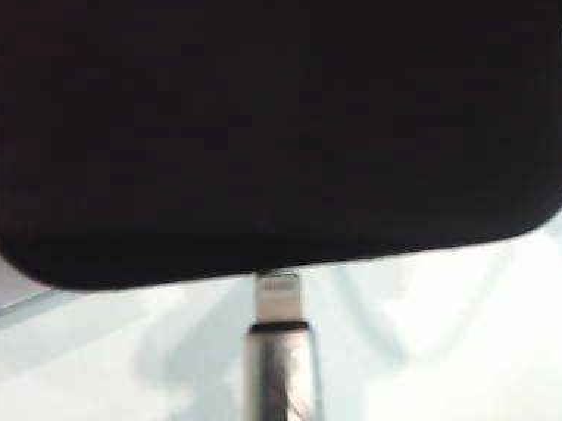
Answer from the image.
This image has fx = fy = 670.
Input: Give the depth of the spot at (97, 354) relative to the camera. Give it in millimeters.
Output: 203
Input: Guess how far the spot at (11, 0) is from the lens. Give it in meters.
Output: 0.082
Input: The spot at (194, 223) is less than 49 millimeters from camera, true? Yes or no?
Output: no
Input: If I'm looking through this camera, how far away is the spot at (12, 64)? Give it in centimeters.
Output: 8.2
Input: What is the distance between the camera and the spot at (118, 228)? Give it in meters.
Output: 0.082
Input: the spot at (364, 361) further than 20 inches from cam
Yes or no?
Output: no
